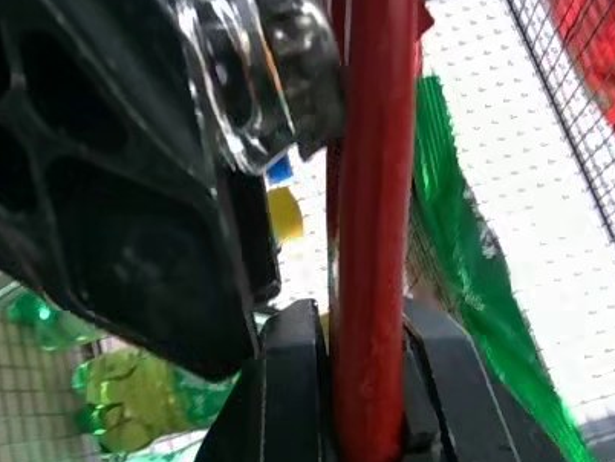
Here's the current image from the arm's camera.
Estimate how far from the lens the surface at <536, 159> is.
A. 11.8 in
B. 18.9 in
B.

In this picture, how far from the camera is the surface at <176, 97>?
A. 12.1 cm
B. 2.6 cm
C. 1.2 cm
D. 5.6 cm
D.

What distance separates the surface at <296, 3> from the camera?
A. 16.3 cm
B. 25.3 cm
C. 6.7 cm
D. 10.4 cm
C.

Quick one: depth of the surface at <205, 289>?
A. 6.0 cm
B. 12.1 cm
A.

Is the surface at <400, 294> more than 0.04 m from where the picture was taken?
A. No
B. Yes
B.

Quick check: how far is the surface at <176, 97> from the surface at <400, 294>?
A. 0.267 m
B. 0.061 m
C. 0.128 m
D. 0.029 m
D.

